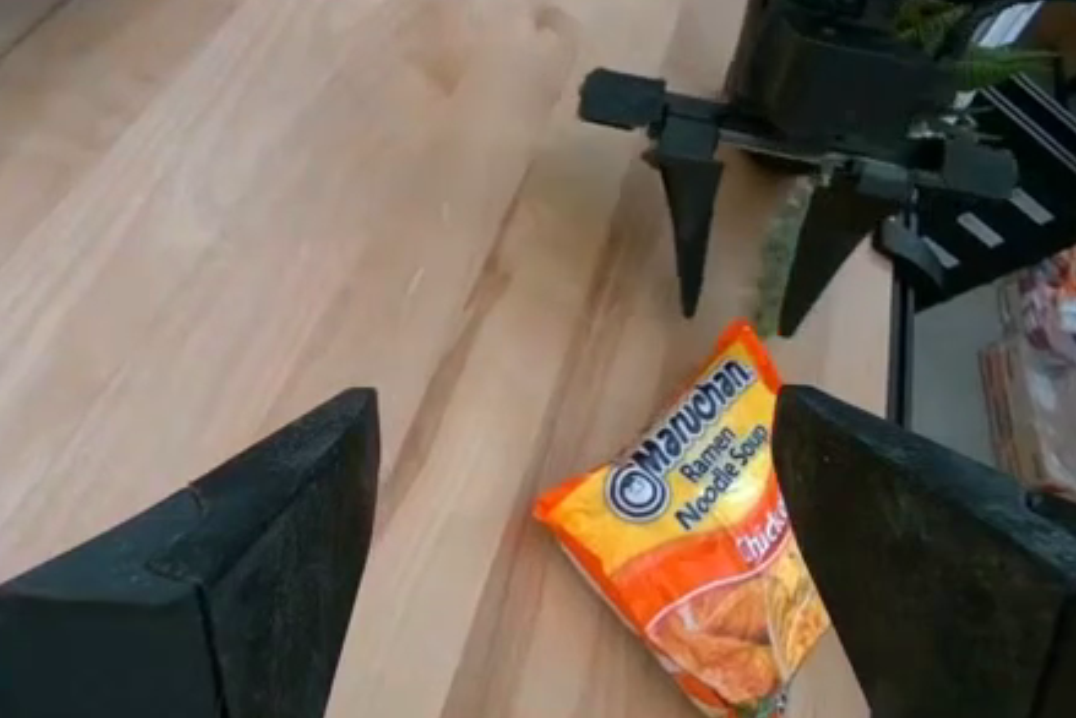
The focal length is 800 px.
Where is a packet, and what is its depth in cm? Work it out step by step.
Location: (667, 523)
Opposite edges: (650, 431), (822, 632)
Span in the image = √((822 − 650)² + (632 − 431)²) = 265 px
Real span ≈ 9.6 cm
Distance = focal length × real span ÷ span in the image = 800 × 9.6 ÷ 265 = 29.0 cm
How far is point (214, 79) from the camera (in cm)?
30.8
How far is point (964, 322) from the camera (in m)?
2.046
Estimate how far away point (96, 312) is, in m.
0.250
